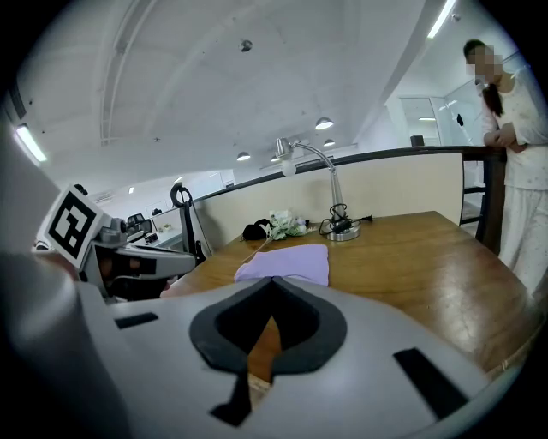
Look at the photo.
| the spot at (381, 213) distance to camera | 47.2 centimetres |
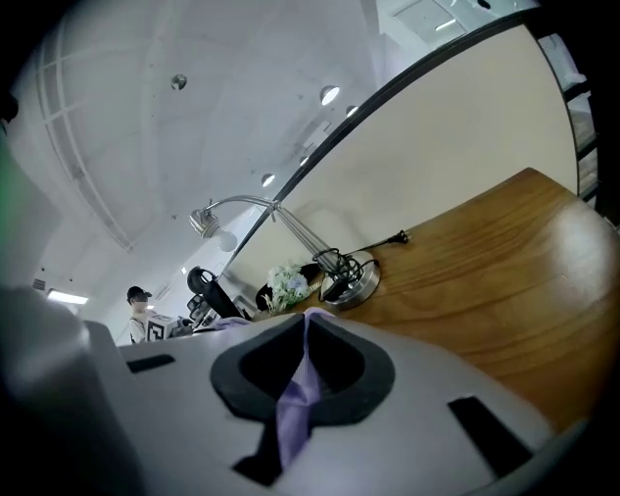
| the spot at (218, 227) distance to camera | 30.5 centimetres |
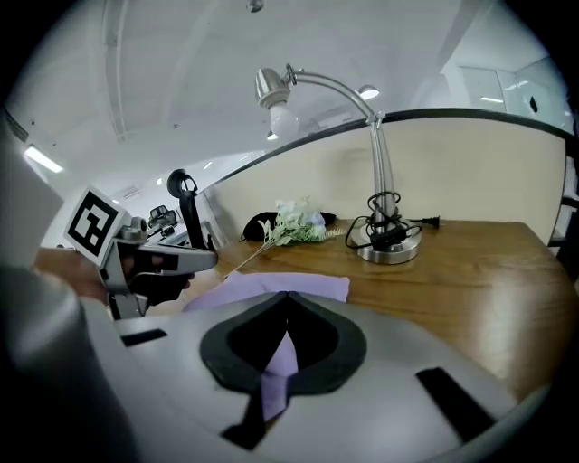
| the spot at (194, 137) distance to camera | 294.9 centimetres |
